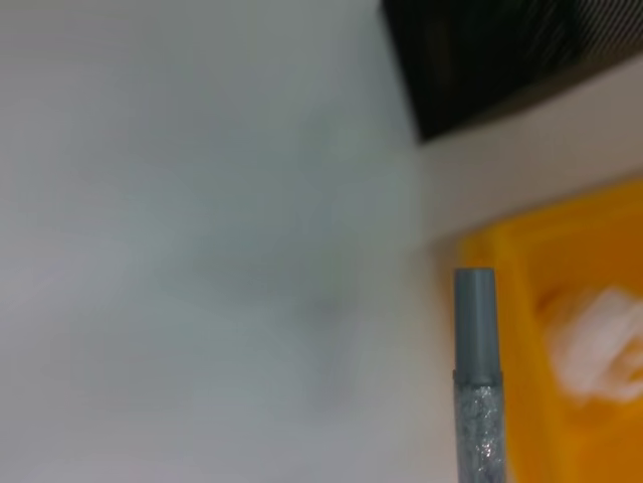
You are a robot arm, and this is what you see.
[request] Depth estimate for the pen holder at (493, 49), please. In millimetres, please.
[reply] About 242 millimeters.
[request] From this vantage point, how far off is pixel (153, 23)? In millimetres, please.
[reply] About 253 millimeters.
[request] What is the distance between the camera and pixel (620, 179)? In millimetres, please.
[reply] About 331 millimeters.
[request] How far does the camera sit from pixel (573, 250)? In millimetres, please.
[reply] About 306 millimeters.
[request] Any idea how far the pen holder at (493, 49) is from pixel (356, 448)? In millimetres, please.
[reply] About 176 millimeters.
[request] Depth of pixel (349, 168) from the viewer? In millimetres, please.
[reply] About 278 millimeters.
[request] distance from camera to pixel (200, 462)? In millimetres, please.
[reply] About 244 millimeters.
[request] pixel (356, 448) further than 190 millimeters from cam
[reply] Yes.
